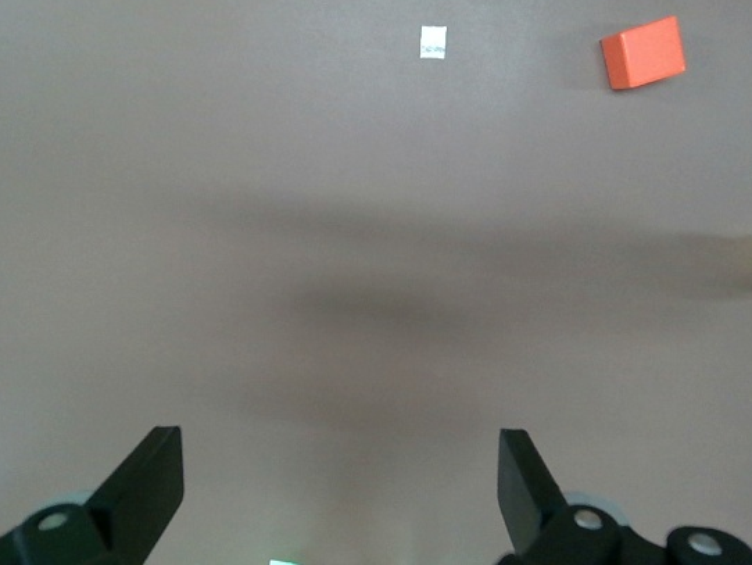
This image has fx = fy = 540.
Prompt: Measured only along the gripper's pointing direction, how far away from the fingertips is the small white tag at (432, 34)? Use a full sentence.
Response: The approach-axis offset between the TCP and the small white tag at (432, 34) is 0.380 m.

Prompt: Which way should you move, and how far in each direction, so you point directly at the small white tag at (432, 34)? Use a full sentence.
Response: Aligning the claw with the small white tag at (432, 34) in the end effector's frame takes 0.064 m to the right and 0.229 m up.

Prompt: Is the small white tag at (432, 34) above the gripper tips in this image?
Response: Yes.

